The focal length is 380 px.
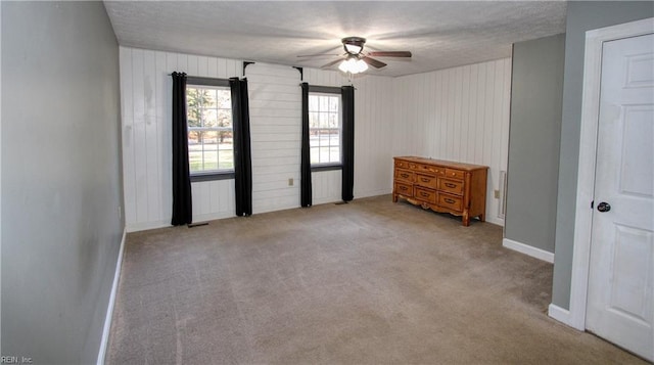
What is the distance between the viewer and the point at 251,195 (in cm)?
585

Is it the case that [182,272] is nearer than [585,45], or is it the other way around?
[585,45]

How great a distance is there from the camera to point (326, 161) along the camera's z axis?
6754 mm

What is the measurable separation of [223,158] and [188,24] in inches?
93.5

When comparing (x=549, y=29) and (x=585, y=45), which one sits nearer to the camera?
(x=585, y=45)

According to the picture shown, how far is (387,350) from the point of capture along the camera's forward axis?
96.3 inches

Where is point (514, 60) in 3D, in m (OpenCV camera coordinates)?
(2.14, -1.38, 4.32)

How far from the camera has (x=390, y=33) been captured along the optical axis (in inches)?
151

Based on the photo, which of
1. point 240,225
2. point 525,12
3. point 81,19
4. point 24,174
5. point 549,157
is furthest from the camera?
point 240,225

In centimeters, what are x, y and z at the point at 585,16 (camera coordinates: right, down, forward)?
(174, -112, 256)

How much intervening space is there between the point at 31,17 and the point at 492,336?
2942 millimetres

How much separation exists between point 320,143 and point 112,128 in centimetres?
361

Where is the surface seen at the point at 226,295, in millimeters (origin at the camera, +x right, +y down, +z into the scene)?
(-849, 957, 3205)

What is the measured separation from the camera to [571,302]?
9.02 ft

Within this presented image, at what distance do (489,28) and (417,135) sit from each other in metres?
3.31

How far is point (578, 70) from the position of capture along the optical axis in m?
2.62

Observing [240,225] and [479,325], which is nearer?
[479,325]

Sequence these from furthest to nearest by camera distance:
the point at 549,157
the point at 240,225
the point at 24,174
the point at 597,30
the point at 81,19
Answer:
the point at 240,225 → the point at 549,157 → the point at 597,30 → the point at 81,19 → the point at 24,174

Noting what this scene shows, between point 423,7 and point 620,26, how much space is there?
133cm

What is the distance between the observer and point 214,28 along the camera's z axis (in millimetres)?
3742

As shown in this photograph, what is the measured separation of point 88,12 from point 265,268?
8.36 ft

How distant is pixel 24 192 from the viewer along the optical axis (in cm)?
105

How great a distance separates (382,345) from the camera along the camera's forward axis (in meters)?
2.50
